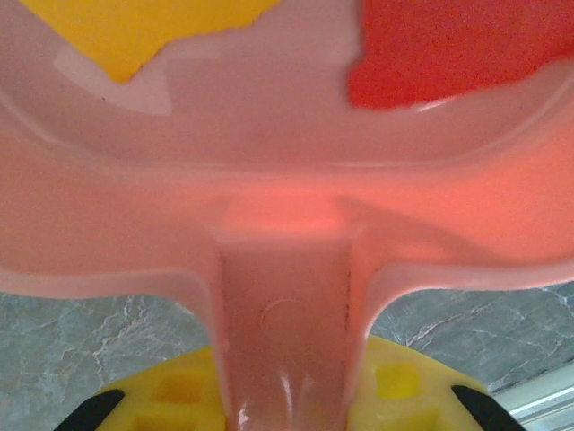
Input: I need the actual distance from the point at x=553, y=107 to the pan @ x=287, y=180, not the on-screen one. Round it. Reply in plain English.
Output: The estimated distance from the pan @ x=287, y=180 to the point at x=553, y=107 is 6 cm.
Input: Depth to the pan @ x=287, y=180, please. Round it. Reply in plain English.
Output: From the lens, the pan @ x=287, y=180 is about 7 cm away.
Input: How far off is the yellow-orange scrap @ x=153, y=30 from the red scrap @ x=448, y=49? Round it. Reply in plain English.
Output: The estimated distance from the yellow-orange scrap @ x=153, y=30 to the red scrap @ x=448, y=49 is 6 cm.
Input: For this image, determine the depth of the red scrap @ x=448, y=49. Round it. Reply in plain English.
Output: The estimated depth of the red scrap @ x=448, y=49 from the camera is 7 cm.
